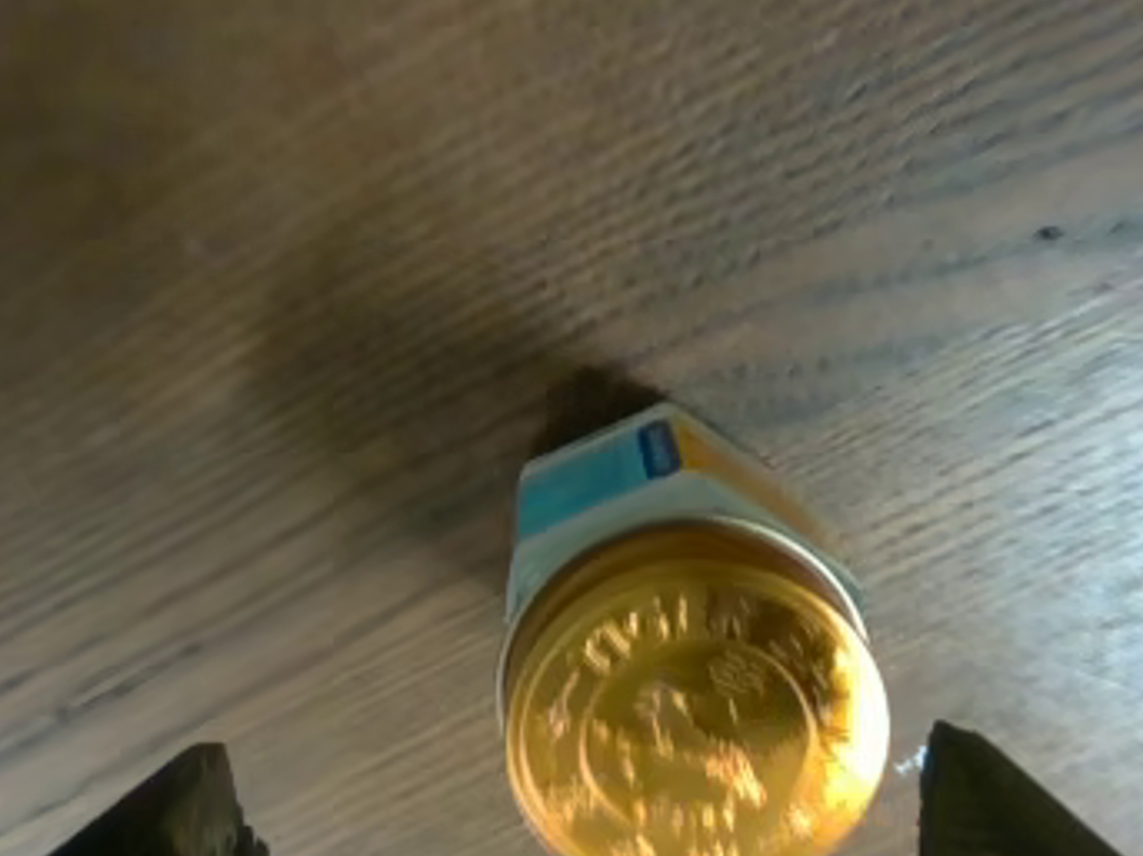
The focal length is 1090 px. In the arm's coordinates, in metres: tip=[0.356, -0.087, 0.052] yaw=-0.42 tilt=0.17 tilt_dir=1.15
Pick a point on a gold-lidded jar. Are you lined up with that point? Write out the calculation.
Gold-lidded jar: at (691, 694)
Going straight down, the gripper lands at: (535, 731)
Offset right in the image: about 0.015 m
Offset up in the image: about 0.005 m
Image right, in the arm's axes = (cos(yaw), sin(yaw)) = (cos(-0.42), sin(-0.42)) = (0.913, -0.408)
Image up, in the arm's axes = (-sin(yaw), cos(yaw)) = (0.408, 0.913)
Move = offset right * image right + offset up * image up = 0.015 * (0.913, -0.408) + 0.005 * (0.408, 0.913) = (0.016, -0.002) m
Target = tip + move = (0.356, -0.087) + (0.016, -0.002) = (0.372, -0.089) m
Length of the move = sqrt(0.016^2 + (-0.002)^2) = 0.016 m
Lined up (within 0.02 m)? 0.016 < 0.02, so yes
